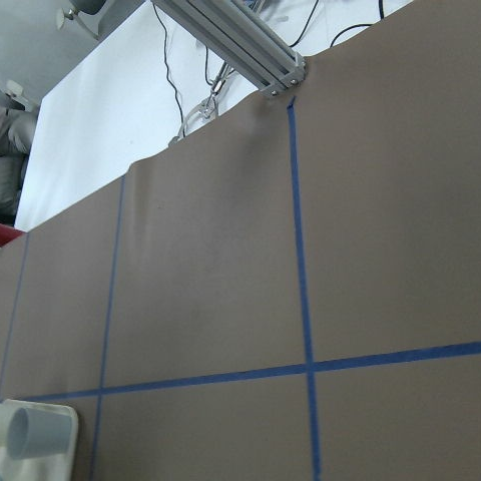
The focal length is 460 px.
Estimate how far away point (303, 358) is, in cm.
49.7
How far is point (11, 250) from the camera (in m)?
1.19
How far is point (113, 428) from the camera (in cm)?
68.4
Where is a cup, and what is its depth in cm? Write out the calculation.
Position in the image: (38, 433)
Edge pixels: (9, 431), (69, 440)
Size in the image = sqrt((69 - 9)**2 + (440 - 431)**2) = 61 px
Actual size ~ 9.7 cm
Distance from the camera = focal length * actual size / size in the image = 460 * 9.7 / 61 = 73.1 cm
